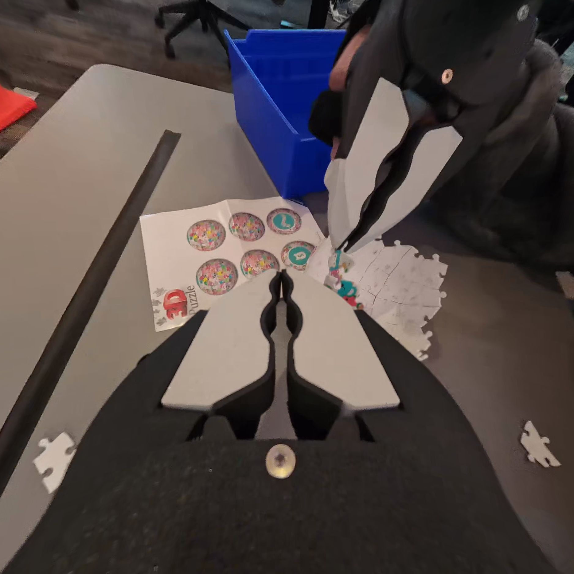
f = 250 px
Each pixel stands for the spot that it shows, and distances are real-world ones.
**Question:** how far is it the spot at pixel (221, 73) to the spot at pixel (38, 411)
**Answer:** 210.9cm

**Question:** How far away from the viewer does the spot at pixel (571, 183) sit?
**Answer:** 28.7cm

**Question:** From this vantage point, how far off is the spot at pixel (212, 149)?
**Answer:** 36.6cm

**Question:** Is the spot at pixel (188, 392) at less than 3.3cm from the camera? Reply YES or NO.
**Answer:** NO

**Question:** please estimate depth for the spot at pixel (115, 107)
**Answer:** 37.2cm

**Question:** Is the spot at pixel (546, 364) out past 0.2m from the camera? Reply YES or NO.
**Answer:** YES

